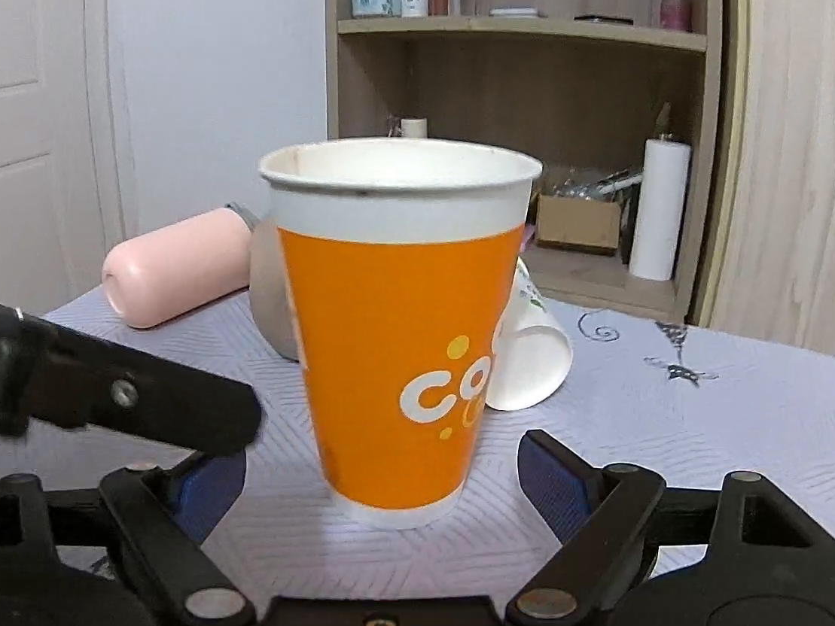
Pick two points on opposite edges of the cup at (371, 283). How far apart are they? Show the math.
Real size ~ 13.1 cm
Endpoints: (325, 477), (407, 139)
Size in pixels = sqrt((407 - 325)**2 + (477 - 139)**2) = 348 px
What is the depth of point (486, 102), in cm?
87.6
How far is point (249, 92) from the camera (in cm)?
116.1
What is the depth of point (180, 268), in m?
0.350
